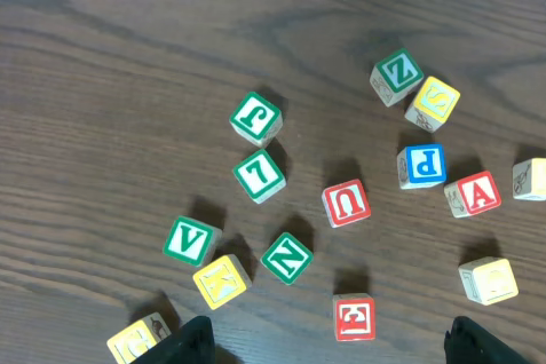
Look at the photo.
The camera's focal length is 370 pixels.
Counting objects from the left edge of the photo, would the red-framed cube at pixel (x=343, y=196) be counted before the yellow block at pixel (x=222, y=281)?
no
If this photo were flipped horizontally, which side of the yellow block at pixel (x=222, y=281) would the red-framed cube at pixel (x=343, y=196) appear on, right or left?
left
